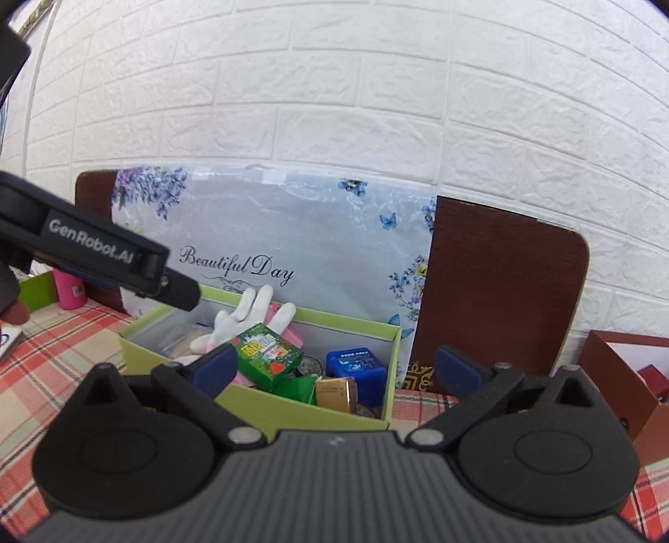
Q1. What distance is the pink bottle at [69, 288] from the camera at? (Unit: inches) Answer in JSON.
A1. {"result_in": 17.0}

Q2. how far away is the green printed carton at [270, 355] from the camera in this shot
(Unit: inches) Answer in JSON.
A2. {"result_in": 11.6}

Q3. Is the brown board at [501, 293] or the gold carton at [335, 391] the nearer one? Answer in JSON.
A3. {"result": "gold carton"}

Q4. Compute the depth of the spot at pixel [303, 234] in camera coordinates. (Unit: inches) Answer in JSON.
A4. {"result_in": 14.1}

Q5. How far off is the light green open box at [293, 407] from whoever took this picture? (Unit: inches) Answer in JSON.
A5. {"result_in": 8.7}

